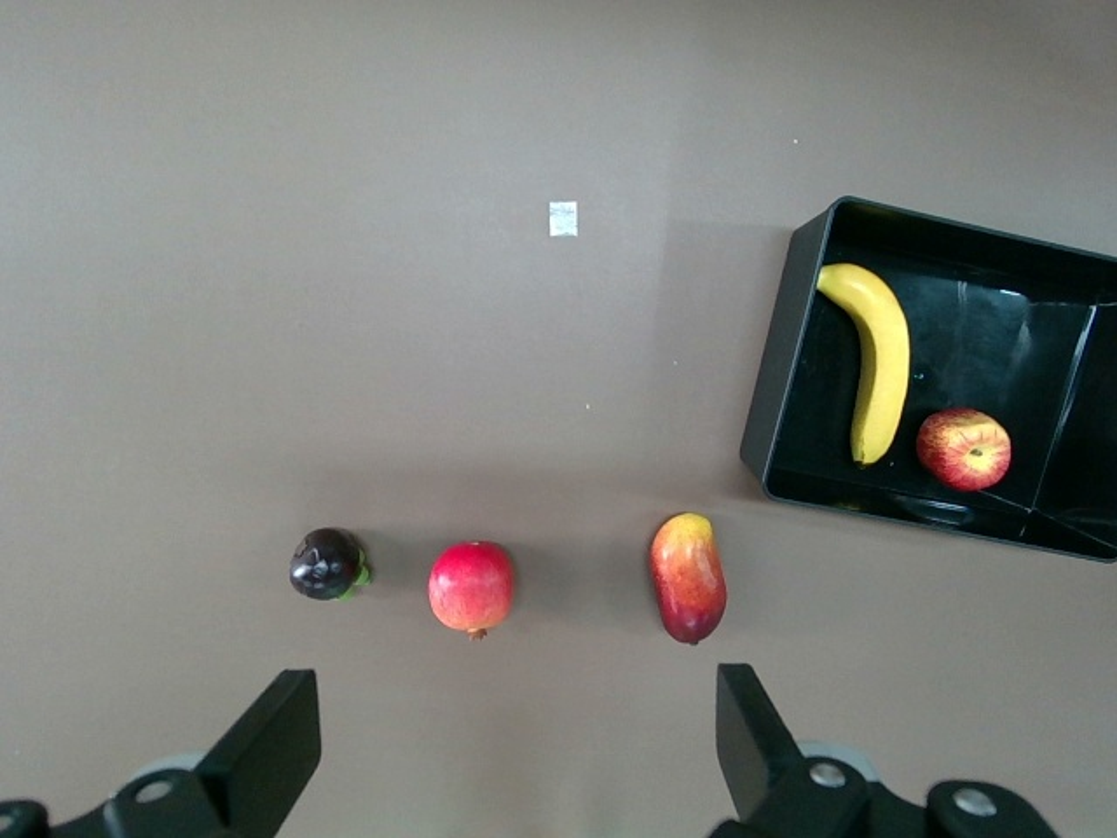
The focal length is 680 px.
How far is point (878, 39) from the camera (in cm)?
58.4
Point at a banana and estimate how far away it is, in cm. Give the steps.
Position in the image: (863, 295)
Opposite edges: (854, 265), (891, 444)
Apparent size = √((891 − 854)² + (444 − 265)²) = 183 px
Physical size ≈ 16.4 cm
Distance from the camera = focal length × physical size ÷ apparent size = 680 × 16.4 ÷ 183 = 60.9 cm
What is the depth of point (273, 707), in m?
0.130
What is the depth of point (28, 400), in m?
0.603
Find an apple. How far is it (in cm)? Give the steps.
Position in the image: (964, 446)
Opposite edges: (945, 484), (981, 412)
Apparent size = √((981 − 945)² + (484 − 412)²) = 80 px
Physical size ≈ 6.9 cm
Distance from the camera = focal length × physical size ÷ apparent size = 680 × 6.9 ÷ 80 = 58.6 cm
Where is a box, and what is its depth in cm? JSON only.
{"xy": [1009, 315], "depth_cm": 62.7}
